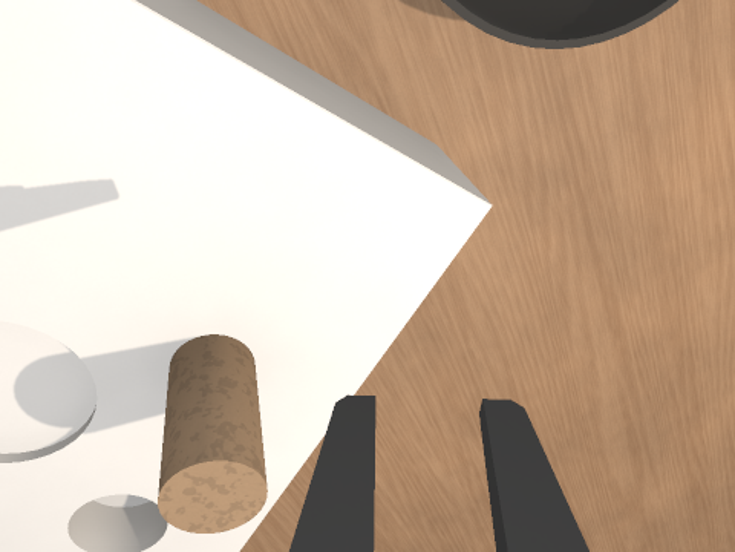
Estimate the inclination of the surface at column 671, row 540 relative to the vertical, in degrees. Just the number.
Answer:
90
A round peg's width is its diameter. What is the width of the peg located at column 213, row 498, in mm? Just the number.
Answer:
26
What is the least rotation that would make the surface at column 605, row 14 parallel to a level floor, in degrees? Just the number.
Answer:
73
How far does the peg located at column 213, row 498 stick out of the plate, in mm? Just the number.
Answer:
50
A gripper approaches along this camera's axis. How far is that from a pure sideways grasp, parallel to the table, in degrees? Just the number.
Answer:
56
